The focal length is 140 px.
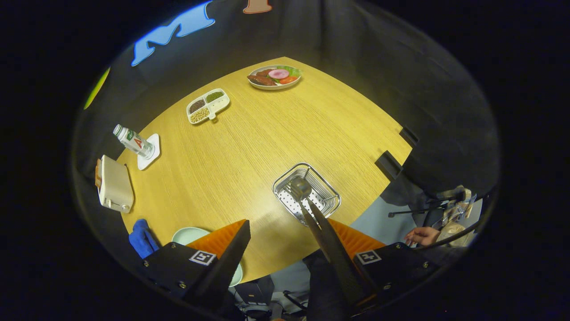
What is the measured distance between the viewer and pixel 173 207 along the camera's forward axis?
268mm

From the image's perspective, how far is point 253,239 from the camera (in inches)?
10.11

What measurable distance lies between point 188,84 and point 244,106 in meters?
0.353

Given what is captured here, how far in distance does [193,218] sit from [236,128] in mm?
306

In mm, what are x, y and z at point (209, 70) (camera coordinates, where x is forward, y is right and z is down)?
(426, -358, -473)

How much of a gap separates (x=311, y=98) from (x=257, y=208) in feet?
1.403

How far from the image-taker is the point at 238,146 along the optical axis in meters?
0.357

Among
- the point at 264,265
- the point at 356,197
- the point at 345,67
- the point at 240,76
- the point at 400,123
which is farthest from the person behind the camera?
the point at 240,76

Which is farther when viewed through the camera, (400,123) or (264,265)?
(400,123)

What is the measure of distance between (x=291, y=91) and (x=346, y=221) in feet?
1.654

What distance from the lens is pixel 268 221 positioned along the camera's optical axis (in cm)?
27.7

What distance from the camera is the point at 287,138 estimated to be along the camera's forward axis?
37.2 cm

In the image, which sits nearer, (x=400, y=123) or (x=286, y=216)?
(x=286, y=216)

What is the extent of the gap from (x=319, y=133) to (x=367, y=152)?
0.148 meters

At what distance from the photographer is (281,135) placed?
376 millimetres

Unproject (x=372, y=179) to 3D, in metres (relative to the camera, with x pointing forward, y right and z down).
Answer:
(0.317, 0.209, 0.049)

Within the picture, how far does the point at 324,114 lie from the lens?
1.364 ft

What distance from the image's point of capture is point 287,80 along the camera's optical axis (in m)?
0.467

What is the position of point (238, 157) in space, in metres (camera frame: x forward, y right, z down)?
(0.344, -0.126, -0.017)

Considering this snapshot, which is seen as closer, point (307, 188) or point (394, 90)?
point (307, 188)

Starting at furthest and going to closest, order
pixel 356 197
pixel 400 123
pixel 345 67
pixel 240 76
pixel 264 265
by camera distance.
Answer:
pixel 240 76
pixel 345 67
pixel 400 123
pixel 356 197
pixel 264 265

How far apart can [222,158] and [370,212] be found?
1.245 m

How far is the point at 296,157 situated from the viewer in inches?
13.64
